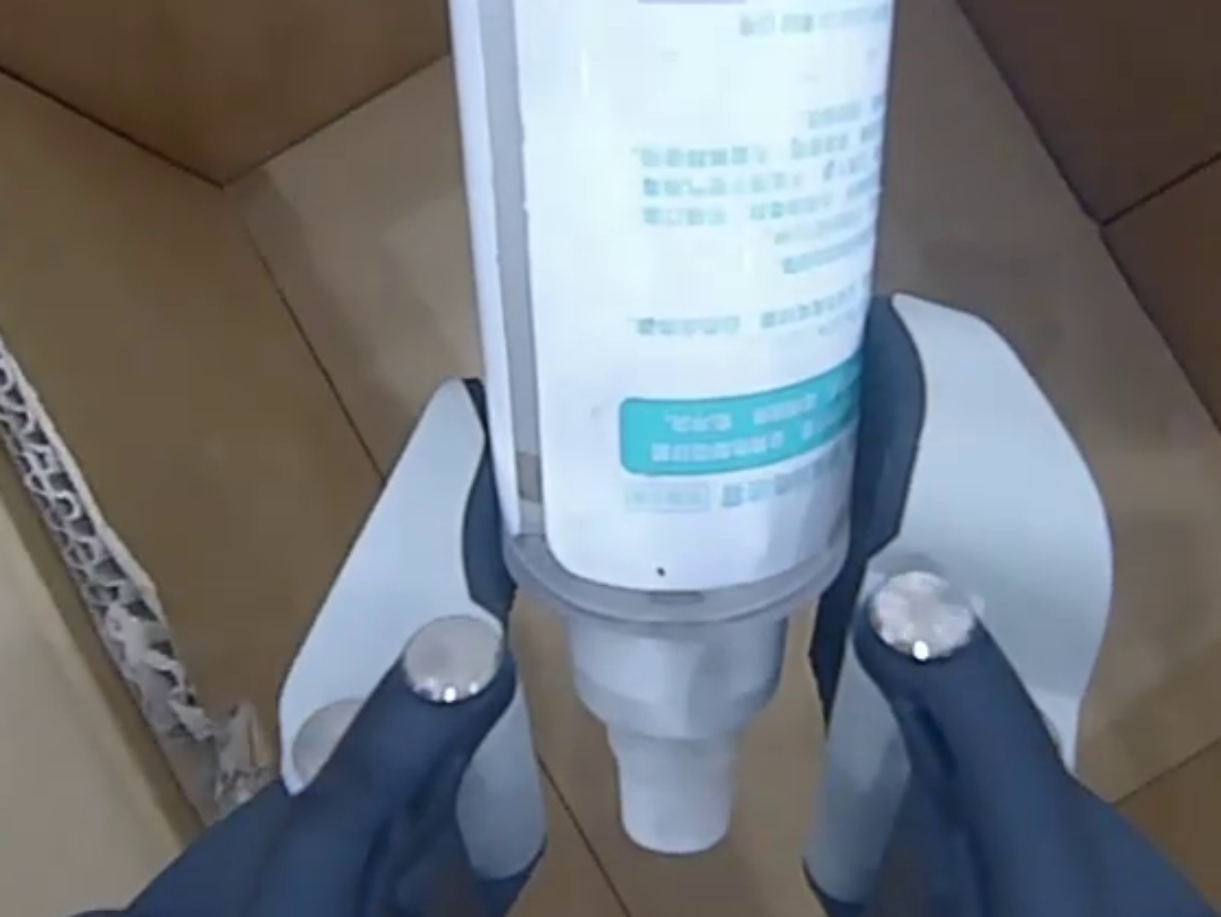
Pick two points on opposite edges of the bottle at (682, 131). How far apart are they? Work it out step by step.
Physical span ~ 3.7 cm
Edge pixels: (461, 143), (883, 121)
Span in the image = sqrt((883 - 461)**2 + (143 - 121)**2) = 423 px
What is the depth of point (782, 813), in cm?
30.3
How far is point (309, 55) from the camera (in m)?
0.27
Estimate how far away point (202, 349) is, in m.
0.24
